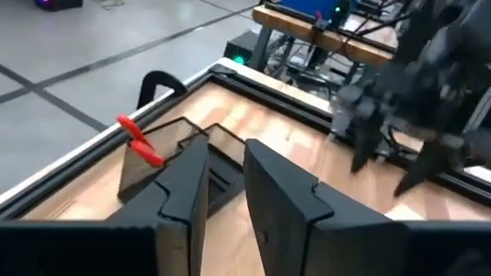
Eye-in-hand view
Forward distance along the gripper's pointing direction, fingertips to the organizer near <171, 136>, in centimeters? 31.1
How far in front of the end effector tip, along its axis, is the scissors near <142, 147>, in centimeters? 20.0
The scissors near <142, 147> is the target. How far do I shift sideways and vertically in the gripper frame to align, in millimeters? left 71; down 104
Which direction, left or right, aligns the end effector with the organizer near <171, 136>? left
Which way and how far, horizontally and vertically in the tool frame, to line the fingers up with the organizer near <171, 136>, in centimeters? left 5.3; down 14.7
